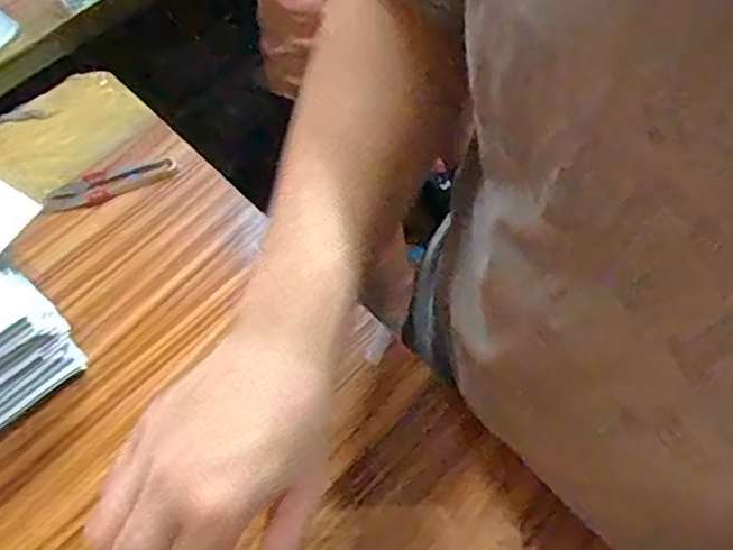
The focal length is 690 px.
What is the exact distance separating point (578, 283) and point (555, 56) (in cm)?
9.2

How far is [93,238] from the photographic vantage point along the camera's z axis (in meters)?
0.553

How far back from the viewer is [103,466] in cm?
47.5

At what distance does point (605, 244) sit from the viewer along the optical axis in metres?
0.253

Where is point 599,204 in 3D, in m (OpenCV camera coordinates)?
(0.085, -0.026, 0.247)

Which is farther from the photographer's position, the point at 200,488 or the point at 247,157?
the point at 247,157

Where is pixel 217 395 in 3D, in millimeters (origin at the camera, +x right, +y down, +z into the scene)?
(-71, 57, 333)

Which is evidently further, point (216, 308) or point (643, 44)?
point (216, 308)

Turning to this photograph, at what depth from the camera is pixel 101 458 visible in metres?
0.478

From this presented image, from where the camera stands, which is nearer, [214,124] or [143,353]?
[143,353]

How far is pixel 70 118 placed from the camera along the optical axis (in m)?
0.593

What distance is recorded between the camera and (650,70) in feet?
0.642

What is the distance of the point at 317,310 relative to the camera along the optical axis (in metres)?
0.345

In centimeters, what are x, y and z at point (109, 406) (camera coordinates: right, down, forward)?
(-17.7, 9.1, 49.1)

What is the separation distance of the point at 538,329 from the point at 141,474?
0.192 metres

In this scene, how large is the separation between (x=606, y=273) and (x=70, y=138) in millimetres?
483

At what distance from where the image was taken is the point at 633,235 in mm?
241

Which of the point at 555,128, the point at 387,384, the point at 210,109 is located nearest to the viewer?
the point at 555,128

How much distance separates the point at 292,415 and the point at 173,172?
311mm

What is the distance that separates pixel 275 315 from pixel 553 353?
0.455 ft

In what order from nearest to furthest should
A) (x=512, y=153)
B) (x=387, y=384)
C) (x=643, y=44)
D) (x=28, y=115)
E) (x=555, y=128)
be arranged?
(x=643, y=44), (x=555, y=128), (x=512, y=153), (x=387, y=384), (x=28, y=115)

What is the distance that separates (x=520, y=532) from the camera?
435 millimetres

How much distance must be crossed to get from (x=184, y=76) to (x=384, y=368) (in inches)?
18.45
